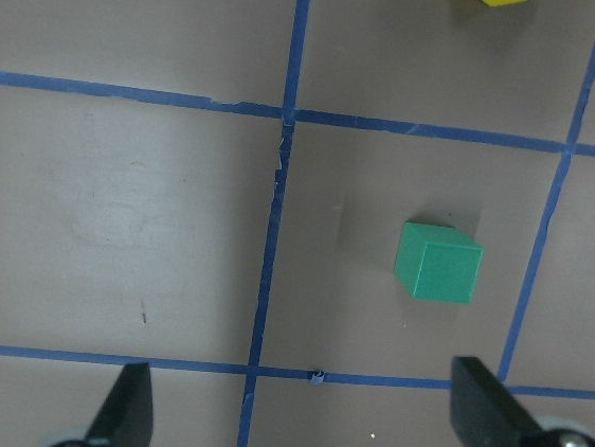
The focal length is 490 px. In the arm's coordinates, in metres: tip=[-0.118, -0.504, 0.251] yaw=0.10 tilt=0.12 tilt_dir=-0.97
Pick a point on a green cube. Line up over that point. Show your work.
Green cube: at (436, 262)
Going straight down, the gripper lands at: (257, 195)
Gap right in the image: about 0.137 m
Gap up in the image: about -0.047 m
Image right, in the arm's axes = (cos(yaw), sin(yaw)) = (cos(0.10), sin(0.10)) = (0.995, 0.100)
Image up, in the arm's axes = (-sin(yaw), cos(yaw)) = (-0.100, 0.995)
Move = gap right * image right + gap up * image up = 0.137 * (0.995, 0.100) + (-0.047) * (-0.100, 0.995) = (0.141, -0.033) m
New position = tip + move = (-0.118, -0.504) + (0.141, -0.033) = (0.023, -0.537) m
Length of the move = sqrt(0.141^2 + (-0.033)^2) = 0.145 m
Lined up to begin with (within 0.02 m)? 0.145 >= 0.02, so no
